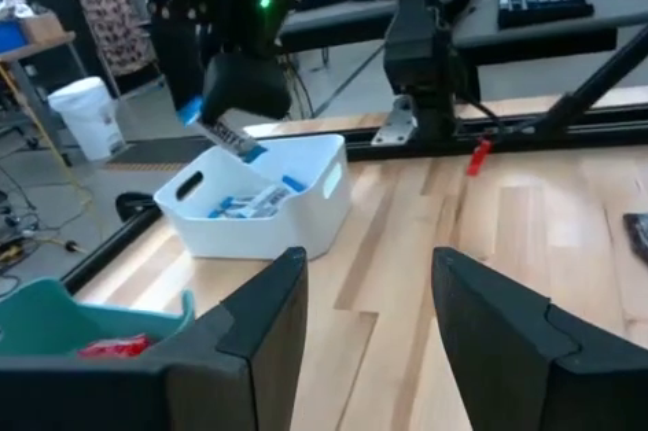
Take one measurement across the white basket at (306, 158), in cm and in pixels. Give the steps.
Physical size ≈ 20.5 cm
Edge pixels: (162, 209), (349, 193)
Size in the image = sqrt((349 - 162)^2 + (209 - 193)^2) = 188 px
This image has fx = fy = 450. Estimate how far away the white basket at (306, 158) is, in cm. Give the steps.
Distance = focal length * physical size / size in the image = 450 * 20.5 / 188 = 49.1 cm
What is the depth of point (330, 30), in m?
0.941
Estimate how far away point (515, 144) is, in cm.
54.3
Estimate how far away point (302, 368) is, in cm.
33.8
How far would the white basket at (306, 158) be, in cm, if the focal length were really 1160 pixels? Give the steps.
Distance = focal length * physical size / size in the image = 1160 * 20.5 / 188 = 126.5 cm
